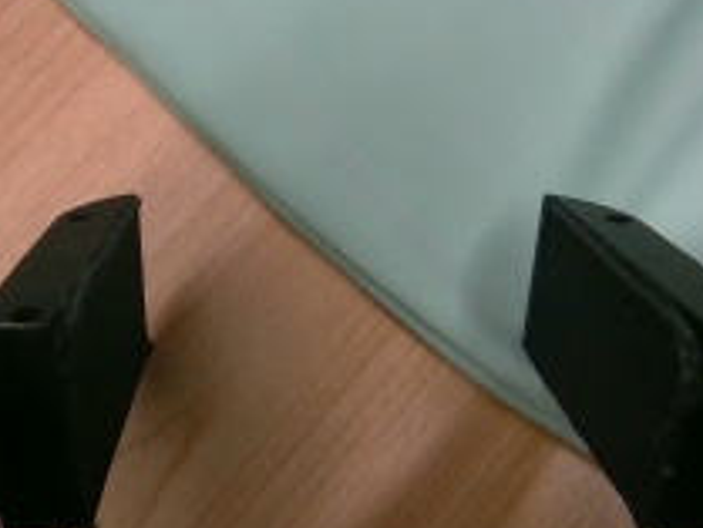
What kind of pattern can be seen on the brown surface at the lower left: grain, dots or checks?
Grain
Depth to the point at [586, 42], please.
Somewhere near 12.7 cm.
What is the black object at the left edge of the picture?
A gripper finger
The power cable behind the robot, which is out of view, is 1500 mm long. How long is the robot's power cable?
The power cable is 1500 mm long.
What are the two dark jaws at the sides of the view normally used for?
Gripping and holding objects
